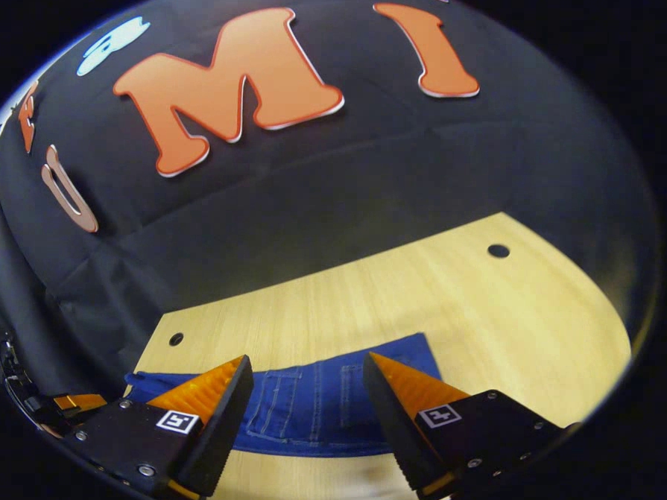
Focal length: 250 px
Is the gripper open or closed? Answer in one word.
Open
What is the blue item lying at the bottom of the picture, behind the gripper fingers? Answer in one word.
Jeans
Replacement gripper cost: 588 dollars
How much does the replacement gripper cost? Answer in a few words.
588 dollars
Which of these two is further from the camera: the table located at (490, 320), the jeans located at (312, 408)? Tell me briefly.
Farther: the table
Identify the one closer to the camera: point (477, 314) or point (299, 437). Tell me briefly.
Closer: point (299, 437)
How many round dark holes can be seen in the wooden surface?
There are two round dark holes in the wooden surface.
